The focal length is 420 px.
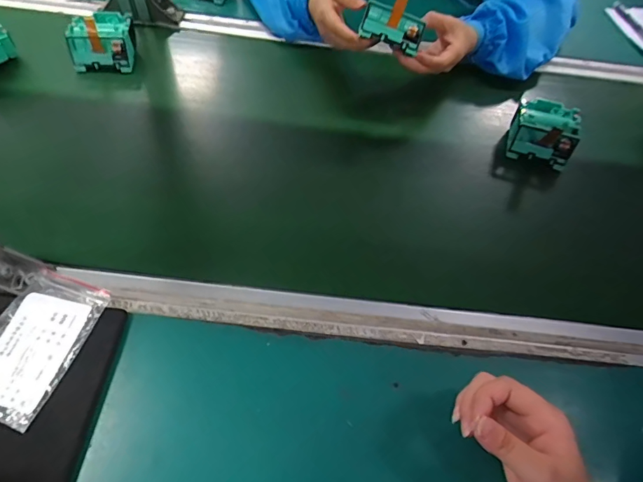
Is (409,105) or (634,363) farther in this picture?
(409,105)

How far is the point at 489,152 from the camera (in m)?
0.516

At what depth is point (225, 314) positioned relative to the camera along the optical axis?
0.385m

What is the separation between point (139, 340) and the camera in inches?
14.12

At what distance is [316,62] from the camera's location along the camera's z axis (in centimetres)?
60.5

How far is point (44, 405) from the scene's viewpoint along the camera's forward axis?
0.322 m

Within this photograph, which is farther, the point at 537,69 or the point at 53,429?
the point at 537,69

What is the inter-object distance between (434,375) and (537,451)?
104mm

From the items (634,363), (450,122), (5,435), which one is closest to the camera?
(5,435)

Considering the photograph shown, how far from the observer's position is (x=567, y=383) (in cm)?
36.5

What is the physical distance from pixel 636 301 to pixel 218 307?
608 millimetres

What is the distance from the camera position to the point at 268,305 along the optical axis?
392mm

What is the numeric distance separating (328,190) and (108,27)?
0.357 metres

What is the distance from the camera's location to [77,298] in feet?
1.192

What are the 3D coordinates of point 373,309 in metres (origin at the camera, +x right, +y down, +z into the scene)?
(0.050, 0.065, 0.397)

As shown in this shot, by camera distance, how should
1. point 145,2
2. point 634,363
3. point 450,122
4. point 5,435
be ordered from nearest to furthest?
point 5,435 < point 634,363 < point 450,122 < point 145,2

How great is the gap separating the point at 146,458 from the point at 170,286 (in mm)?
146

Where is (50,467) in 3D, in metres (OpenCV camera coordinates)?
(-0.197, 0.165, 0.303)

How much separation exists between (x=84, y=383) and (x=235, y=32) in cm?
51.7

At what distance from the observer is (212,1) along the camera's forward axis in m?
0.654

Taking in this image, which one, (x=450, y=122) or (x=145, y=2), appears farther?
(x=145, y=2)

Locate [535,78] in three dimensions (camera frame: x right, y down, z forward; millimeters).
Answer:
(304, -232, 592)

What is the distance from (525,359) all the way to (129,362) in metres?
0.345
